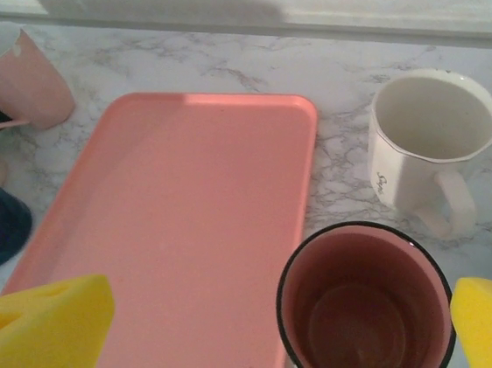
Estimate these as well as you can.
Where should a highlight box go to cover the white mug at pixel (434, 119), right or left?
Answer: right
If the white mug were pushed directly toward the centre of the photo, which way would it move in the image, right or left?
Answer: left
